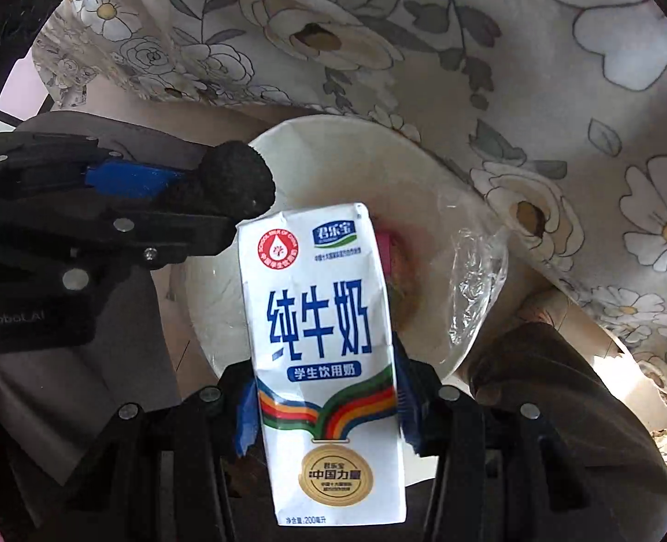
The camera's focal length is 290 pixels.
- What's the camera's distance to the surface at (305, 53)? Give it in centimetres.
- Approx. 13.0 cm.
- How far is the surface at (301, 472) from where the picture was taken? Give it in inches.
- Approx. 3.1 in.
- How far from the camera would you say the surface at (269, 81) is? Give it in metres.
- Approx. 0.176 m.
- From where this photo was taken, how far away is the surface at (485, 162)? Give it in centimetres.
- Approx. 13.0 cm.
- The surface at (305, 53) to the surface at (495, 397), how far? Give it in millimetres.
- Approx. 343 mm.
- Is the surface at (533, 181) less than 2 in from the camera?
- No.
